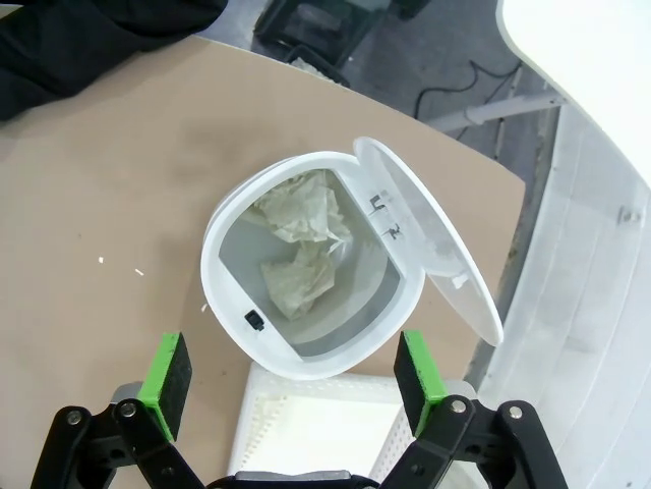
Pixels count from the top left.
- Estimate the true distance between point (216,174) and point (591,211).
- 147.7 cm
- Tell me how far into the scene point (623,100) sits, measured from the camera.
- 48.3 cm
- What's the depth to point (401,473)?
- 7.1 cm
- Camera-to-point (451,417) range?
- 9.1 cm
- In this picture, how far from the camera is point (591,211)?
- 122.0 cm
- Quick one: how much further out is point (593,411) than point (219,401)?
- 63.9 cm
